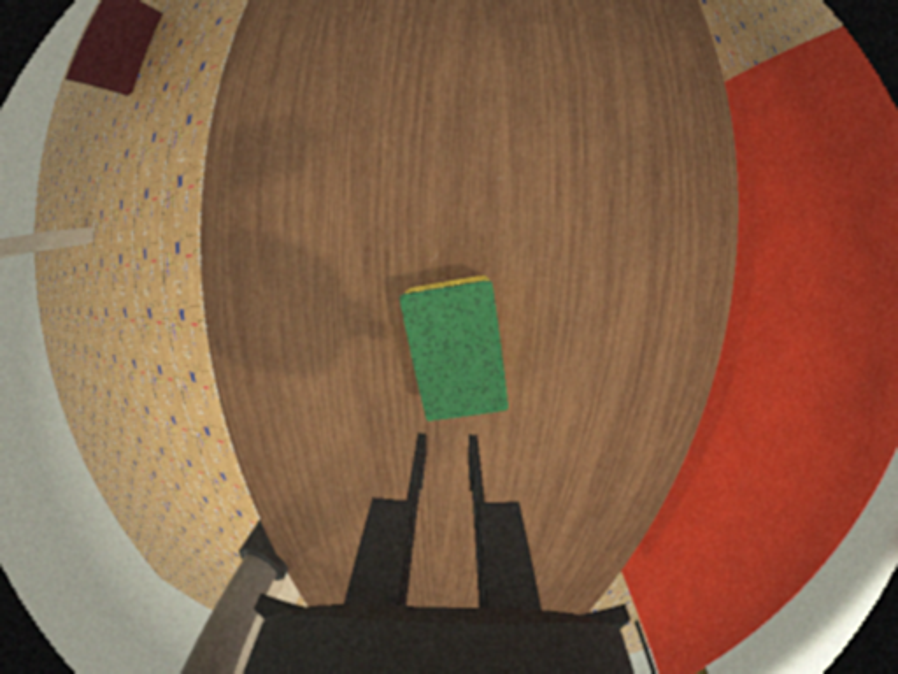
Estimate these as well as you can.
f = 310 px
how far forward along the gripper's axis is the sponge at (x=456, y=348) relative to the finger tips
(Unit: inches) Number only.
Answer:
3.4
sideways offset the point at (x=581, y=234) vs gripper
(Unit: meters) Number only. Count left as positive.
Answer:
-0.104
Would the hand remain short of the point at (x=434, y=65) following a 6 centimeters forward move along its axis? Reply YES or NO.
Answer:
YES.
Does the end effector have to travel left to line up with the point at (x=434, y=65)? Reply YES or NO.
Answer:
YES.
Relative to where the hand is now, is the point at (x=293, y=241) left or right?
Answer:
left
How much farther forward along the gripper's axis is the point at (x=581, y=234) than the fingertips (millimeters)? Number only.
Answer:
127
